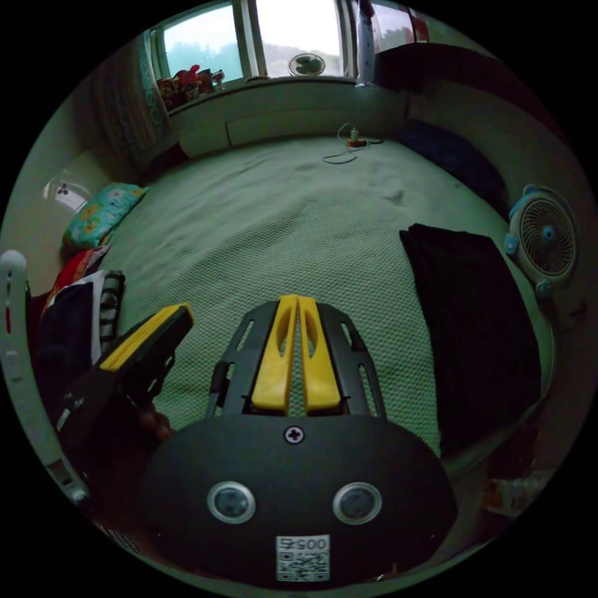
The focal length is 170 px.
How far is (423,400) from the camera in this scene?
0.622 feet

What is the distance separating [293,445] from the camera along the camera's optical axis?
42mm

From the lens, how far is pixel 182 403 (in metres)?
0.219

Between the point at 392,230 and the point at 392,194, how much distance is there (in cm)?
19.8

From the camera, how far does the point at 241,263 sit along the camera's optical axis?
0.336m

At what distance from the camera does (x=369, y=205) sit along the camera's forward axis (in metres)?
0.391

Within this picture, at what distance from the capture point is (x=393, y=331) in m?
0.239

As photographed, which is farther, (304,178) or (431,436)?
(304,178)

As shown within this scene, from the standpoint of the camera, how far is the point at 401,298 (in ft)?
0.855

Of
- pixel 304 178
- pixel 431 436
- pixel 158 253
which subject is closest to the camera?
pixel 431 436

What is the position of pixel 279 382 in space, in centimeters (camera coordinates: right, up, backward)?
(-0.9, -3.3, -6.7)

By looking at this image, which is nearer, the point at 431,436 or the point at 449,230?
the point at 431,436

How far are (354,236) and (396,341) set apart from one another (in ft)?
0.732

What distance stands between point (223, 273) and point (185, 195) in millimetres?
549

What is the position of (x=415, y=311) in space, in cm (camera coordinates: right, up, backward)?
(18.6, -1.4, -24.8)

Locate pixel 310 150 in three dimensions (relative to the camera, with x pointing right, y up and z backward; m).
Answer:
(0.046, 0.781, -0.690)

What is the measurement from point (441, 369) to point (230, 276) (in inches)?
15.70

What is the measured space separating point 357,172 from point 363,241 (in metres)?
0.414

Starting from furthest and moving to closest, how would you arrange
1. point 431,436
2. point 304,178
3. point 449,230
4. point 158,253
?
point 304,178 > point 158,253 > point 449,230 > point 431,436

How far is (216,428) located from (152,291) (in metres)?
0.430

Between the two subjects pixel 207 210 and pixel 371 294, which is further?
pixel 207 210

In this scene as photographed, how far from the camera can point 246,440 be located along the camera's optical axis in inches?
1.67

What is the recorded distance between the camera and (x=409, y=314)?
0.247 m
